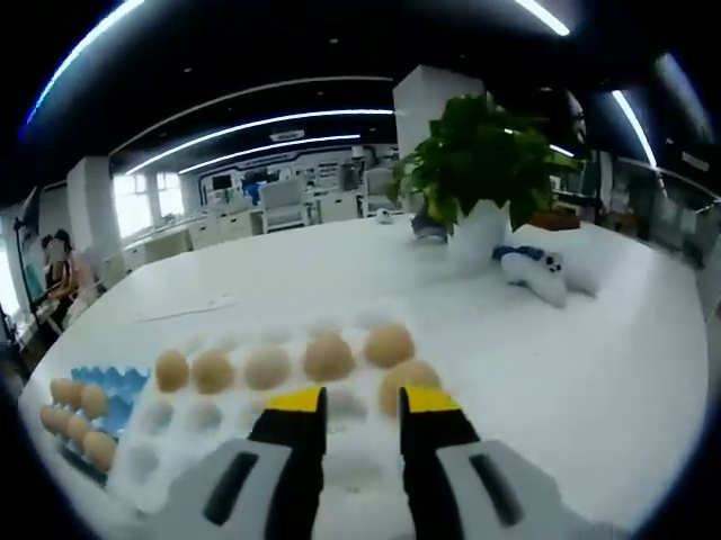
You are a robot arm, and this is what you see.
> What's farther from the viewpoint: pixel (382, 430) or pixel (455, 385)?
pixel (455, 385)
> Pixel (264, 303) is how far from the camera? Answer in centimeters.
36.2 centimetres
> which is deeper pixel (453, 141) or pixel (461, 403)
pixel (453, 141)
> what's the real distance pixel (528, 268) to pixel (363, 395)
Answer in centimeters.
33.0 centimetres
> camera to pixel (363, 395) distance pls
Answer in centimeters.
15.6 centimetres
